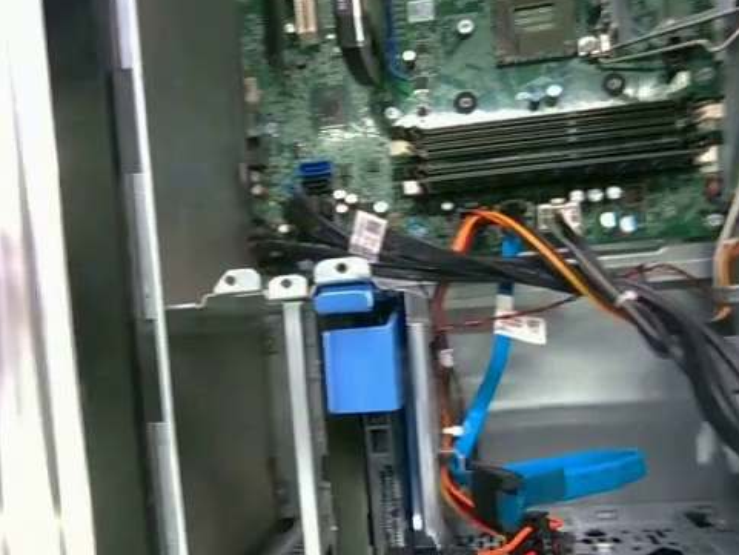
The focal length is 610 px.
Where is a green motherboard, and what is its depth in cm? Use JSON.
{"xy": [478, 93], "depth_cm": 31.8}
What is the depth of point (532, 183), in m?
0.31
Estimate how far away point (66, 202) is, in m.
0.18
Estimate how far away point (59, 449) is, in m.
0.38
